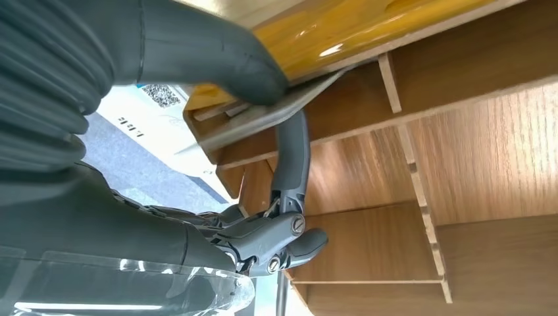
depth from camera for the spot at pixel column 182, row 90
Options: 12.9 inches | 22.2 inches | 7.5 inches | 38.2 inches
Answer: 7.5 inches
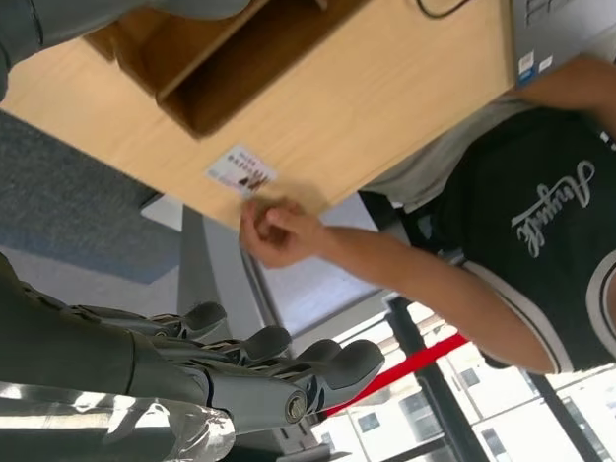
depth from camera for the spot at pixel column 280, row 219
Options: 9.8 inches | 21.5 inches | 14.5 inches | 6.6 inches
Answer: 21.5 inches
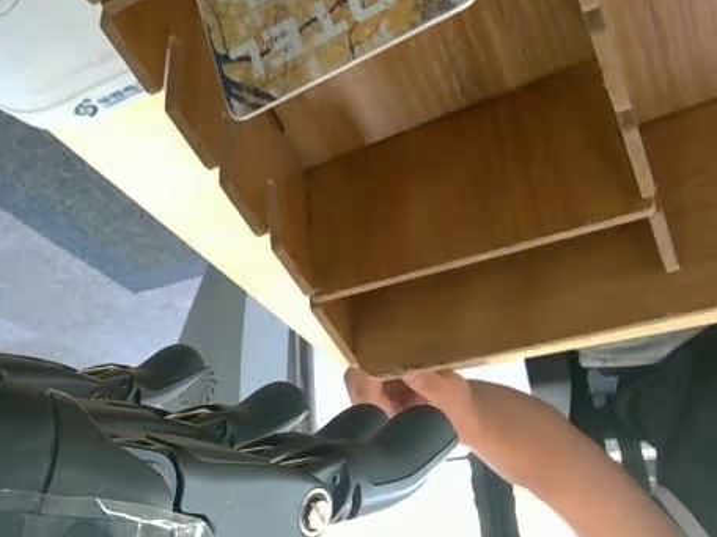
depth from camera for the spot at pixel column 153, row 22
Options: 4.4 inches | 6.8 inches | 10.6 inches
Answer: 6.8 inches
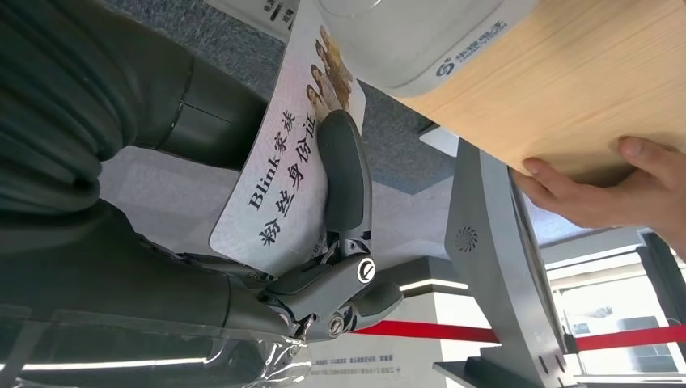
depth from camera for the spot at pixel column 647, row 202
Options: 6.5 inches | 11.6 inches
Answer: 11.6 inches
